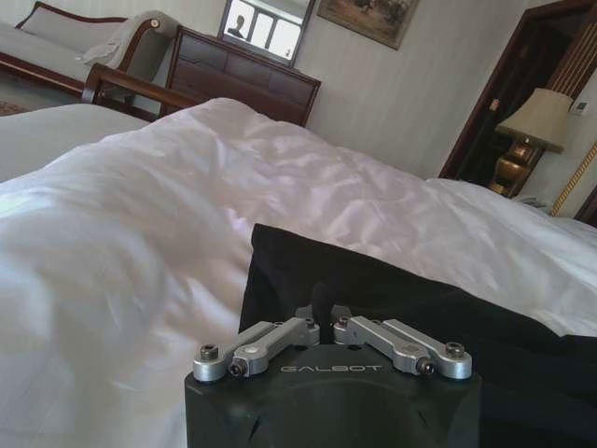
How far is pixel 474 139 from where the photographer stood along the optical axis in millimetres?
3588

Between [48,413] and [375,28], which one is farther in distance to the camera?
[375,28]

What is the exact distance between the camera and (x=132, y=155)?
1.360 ft

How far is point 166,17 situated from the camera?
2548 millimetres

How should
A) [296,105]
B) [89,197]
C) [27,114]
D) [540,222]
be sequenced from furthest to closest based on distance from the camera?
[296,105], [540,222], [27,114], [89,197]

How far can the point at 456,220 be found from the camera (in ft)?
3.301

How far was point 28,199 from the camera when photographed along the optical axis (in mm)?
254

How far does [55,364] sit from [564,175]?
2.871 metres

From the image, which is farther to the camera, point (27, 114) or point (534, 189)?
point (534, 189)

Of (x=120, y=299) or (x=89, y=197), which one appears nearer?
(x=120, y=299)

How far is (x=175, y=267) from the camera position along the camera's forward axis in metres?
0.308

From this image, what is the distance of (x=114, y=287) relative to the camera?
0.234 metres

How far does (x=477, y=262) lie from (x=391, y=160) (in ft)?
10.493

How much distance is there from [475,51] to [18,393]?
406.2 centimetres

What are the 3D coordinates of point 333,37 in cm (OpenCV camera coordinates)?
(28.7, -170.0, 325.1)

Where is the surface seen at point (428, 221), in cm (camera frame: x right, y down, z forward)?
(29.5, -1.7, 85.1)

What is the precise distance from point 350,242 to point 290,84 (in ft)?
8.711

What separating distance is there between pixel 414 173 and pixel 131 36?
278.2 cm

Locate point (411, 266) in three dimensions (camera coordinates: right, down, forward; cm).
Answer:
(15.9, 5.4, 52.9)

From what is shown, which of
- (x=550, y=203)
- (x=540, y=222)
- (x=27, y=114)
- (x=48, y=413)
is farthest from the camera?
(x=550, y=203)

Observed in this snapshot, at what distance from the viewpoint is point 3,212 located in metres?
0.240

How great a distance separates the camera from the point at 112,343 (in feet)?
0.692

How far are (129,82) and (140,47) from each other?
4.289 feet
